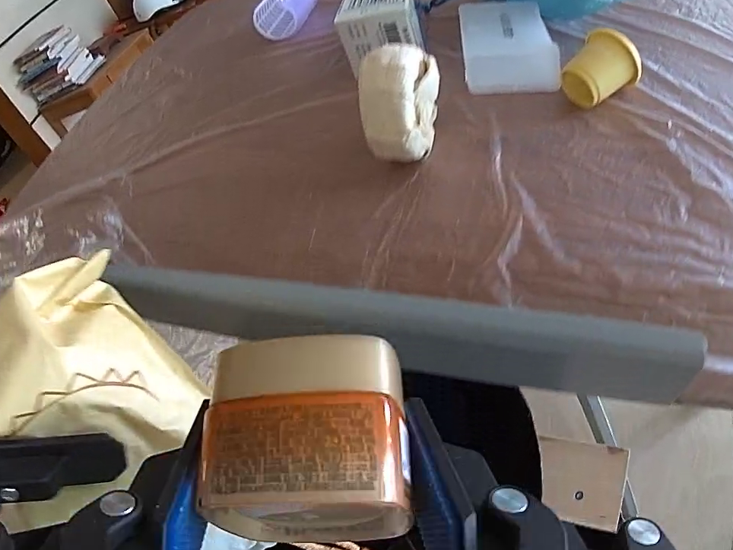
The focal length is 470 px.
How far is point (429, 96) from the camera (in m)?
0.198
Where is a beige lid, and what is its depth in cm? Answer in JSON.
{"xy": [308, 368], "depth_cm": 9.8}
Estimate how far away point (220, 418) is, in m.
0.095
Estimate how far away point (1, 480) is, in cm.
10.5
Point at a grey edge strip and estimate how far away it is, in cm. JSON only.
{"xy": [412, 323], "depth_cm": 14.9}
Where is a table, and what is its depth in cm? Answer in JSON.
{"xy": [564, 217], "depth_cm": 17.0}
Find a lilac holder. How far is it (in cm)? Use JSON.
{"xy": [287, 7], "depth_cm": 33.0}
